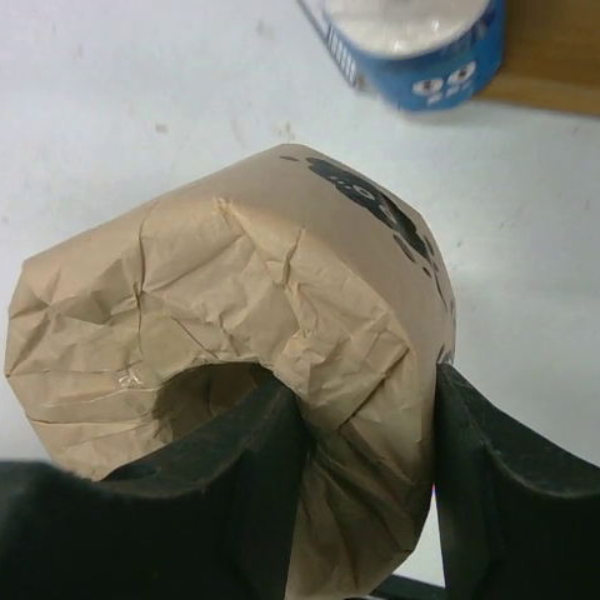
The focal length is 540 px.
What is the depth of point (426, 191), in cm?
44.1
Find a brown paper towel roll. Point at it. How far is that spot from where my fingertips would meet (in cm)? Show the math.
Where the fingertips would meet: at (366, 366), depth ≈ 14.9 cm
Brown paper towel roll: at (273, 269), depth ≈ 11.1 cm
Forward = object depth - fingertip depth = 11.1 - 14.9 = -3.8 cm
Right of the fingertips ≈ -1.8 cm
Down from the fingertips ≈ -2.4 cm
Straight-line distance = √(forward² + right² + down²) = √((-3.8)² + (-1.8)² + (-2.4)²) = 4.8 cm
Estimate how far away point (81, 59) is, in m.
0.523
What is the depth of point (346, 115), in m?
0.458
